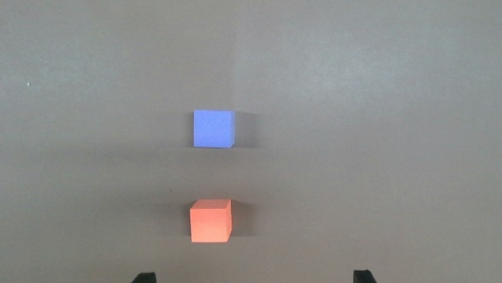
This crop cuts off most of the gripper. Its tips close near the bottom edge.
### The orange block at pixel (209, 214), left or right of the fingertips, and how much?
102 millimetres to the left to line up with the orange block at pixel (209, 214).

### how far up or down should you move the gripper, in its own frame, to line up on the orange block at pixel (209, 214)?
The up/down offset of the orange block at pixel (209, 214) from the tool axis, in the gripper's frame, is 87 millimetres down.

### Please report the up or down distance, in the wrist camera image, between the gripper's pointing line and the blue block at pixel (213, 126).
Just 63 millimetres up.

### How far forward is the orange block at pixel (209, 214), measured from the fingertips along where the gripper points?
The orange block at pixel (209, 214): 399 millimetres.

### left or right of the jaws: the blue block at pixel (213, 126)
Left, no doubt.

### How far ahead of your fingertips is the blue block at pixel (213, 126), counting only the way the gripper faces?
Approx. 390 millimetres.

